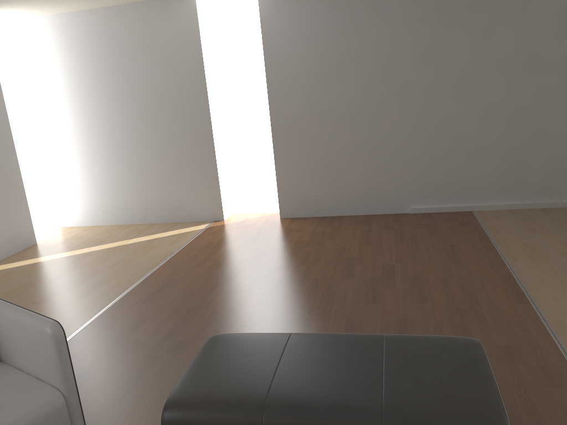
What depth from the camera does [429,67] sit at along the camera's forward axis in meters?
5.09

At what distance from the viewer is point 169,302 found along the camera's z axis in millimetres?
3706

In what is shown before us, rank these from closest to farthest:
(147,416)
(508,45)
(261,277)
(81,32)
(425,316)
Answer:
(147,416) < (425,316) < (261,277) < (508,45) < (81,32)

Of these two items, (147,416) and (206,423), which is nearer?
(206,423)

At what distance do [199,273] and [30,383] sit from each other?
225 centimetres

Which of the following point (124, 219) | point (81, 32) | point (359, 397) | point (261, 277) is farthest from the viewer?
point (124, 219)

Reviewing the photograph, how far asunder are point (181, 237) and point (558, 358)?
391cm

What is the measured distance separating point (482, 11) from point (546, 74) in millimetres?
894

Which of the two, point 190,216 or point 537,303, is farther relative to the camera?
point 190,216

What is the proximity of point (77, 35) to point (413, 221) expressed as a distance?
174 inches

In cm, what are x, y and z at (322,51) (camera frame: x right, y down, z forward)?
(42, -173, 527)

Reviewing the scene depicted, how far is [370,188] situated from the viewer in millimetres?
5541

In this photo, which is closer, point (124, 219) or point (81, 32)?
point (81, 32)

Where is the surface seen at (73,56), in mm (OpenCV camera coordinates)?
(-2507, -1859, 5857)

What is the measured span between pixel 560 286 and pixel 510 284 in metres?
0.31

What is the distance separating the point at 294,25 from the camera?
526 cm

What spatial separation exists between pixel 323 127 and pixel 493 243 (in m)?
2.19

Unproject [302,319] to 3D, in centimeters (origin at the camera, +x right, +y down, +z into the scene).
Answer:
(13, 70, 323)

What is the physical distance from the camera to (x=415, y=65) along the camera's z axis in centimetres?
511

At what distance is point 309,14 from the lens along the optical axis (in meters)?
5.19

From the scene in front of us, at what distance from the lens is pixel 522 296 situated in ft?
10.6

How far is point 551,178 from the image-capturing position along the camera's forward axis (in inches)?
202

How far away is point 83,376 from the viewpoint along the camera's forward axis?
2.80m
